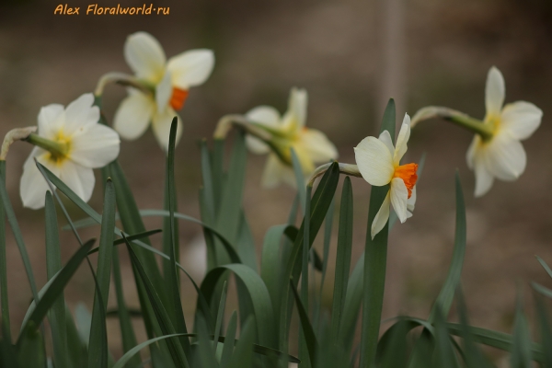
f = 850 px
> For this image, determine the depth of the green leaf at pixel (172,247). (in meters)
roughly 0.402 m
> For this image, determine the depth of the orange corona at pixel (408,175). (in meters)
roughly 0.408 m
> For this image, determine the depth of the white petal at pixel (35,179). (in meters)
roughly 0.456 m
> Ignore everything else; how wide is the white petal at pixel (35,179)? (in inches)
roughly 0.8 in
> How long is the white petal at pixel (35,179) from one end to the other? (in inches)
roughly 1.3 in
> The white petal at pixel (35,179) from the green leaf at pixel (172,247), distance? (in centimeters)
roughly 10.2 cm
